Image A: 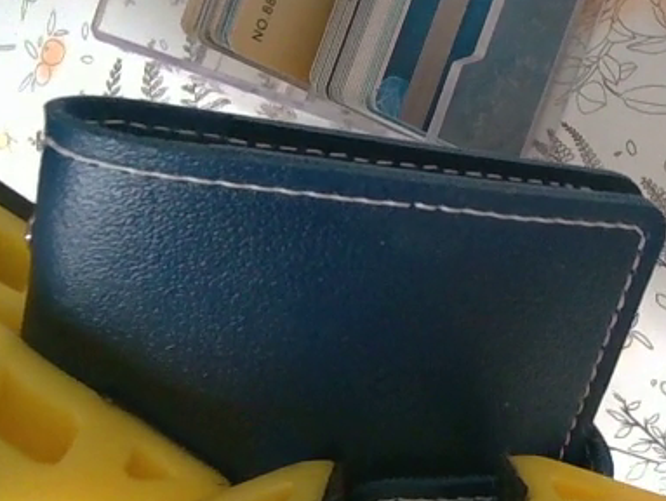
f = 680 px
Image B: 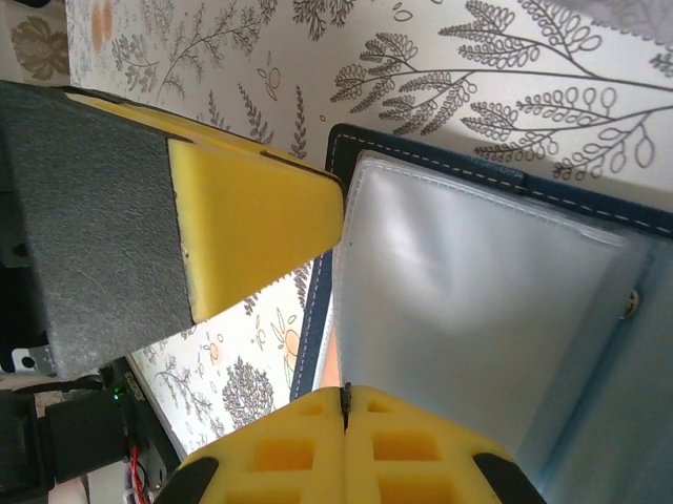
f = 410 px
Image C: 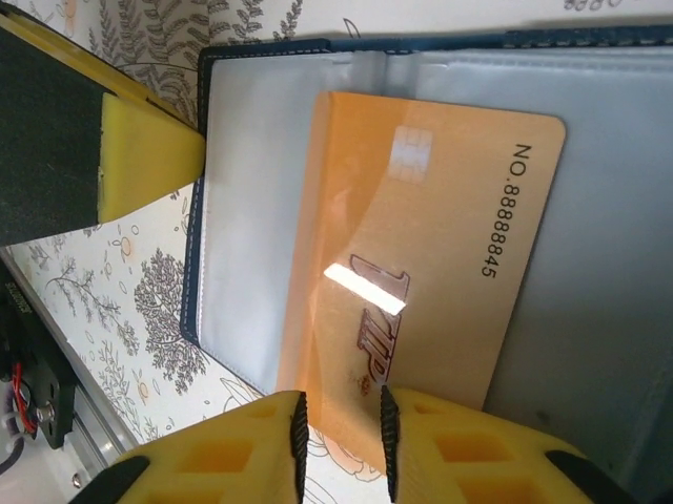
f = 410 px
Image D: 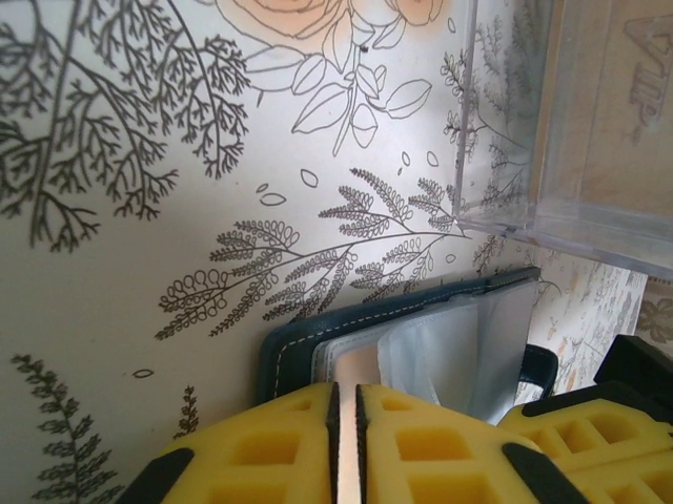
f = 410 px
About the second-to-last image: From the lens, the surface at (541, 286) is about 8.2 cm away.
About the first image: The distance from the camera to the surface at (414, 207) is 7.6 cm.
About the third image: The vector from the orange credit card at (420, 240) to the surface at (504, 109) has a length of 3.2 cm.
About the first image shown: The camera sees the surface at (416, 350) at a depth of 8.3 cm.
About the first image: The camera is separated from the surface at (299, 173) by 7.3 cm.
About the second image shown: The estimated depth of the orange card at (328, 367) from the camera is 14.2 cm.
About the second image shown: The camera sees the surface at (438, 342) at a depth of 10.3 cm.
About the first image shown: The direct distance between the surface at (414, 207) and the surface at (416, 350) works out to 1.9 cm.
